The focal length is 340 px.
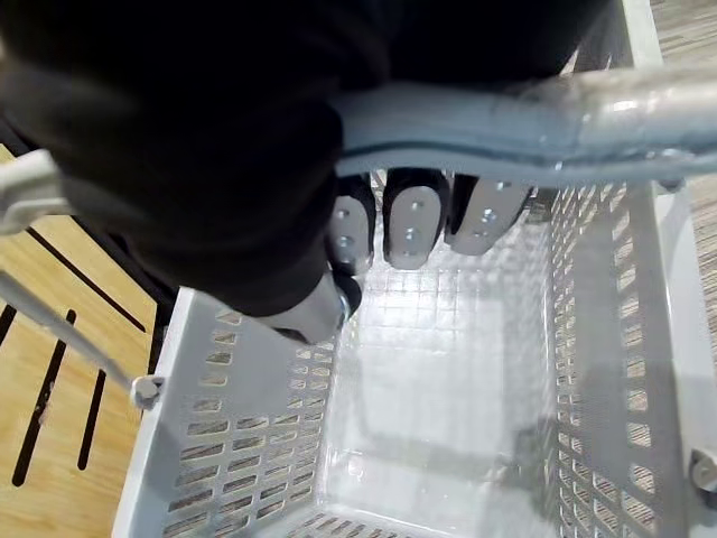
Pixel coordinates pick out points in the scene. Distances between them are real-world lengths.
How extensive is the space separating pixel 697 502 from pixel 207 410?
0.22 metres

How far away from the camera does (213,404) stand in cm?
21.1

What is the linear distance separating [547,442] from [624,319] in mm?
176

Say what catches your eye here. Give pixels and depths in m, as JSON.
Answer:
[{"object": "basket", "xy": [234, 448], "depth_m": 0.231}]

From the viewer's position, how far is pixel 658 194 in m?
0.13

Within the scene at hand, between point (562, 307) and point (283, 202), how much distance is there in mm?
276

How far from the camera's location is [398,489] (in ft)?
1.01

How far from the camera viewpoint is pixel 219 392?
214mm

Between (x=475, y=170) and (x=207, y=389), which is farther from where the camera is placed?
(x=207, y=389)

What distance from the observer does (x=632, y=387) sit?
147mm

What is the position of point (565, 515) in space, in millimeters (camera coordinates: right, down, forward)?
(151, 163, 234)

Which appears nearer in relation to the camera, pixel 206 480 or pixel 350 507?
pixel 206 480

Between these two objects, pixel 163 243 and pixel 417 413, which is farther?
pixel 417 413

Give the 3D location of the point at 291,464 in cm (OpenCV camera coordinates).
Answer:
(-4.9, 15.6, 28.9)

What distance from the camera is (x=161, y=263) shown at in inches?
2.59

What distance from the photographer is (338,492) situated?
323mm

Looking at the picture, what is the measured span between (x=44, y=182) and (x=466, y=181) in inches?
3.53

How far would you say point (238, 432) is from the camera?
23.2cm
